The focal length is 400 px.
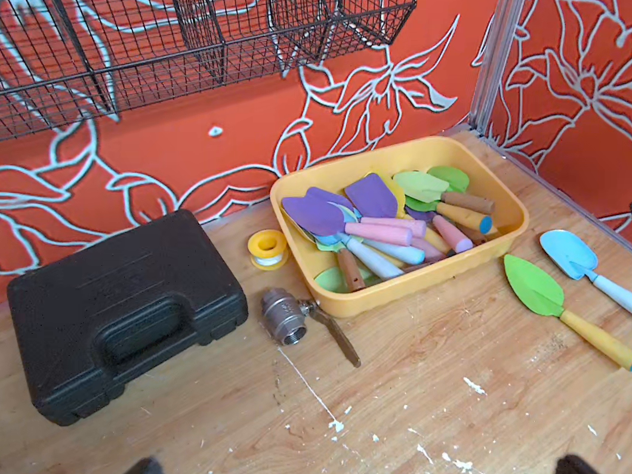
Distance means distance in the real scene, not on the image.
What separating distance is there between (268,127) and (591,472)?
639mm

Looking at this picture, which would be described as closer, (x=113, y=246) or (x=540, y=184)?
(x=113, y=246)

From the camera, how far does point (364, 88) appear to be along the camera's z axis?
2.337ft

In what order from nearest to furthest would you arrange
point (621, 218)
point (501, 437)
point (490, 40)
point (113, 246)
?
point (501, 437), point (113, 246), point (621, 218), point (490, 40)

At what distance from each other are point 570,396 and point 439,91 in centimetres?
58.3

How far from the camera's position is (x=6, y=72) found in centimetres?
45.8

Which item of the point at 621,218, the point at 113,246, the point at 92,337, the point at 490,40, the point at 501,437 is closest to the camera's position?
the point at 501,437

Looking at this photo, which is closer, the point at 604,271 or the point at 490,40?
the point at 604,271

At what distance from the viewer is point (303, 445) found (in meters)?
0.445

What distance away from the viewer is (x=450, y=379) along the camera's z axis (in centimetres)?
48.5

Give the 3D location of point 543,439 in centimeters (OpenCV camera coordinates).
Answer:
(26.3, 21.8, 43.1)

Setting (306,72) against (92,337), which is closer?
(92,337)

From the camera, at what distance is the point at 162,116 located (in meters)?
0.575

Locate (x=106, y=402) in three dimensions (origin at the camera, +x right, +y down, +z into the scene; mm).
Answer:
(-233, 175, 476)

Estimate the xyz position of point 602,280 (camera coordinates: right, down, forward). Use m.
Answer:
(0.429, 0.061, 0.556)

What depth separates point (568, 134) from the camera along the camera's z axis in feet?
2.398

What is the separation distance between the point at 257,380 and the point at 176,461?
0.113m

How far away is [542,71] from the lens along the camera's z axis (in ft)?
2.418

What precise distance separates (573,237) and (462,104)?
1.264ft

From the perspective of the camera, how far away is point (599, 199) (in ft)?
2.348

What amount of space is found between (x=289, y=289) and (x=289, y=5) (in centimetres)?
36.5

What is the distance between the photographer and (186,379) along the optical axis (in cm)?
50.4

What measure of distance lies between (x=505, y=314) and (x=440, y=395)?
15.7 cm
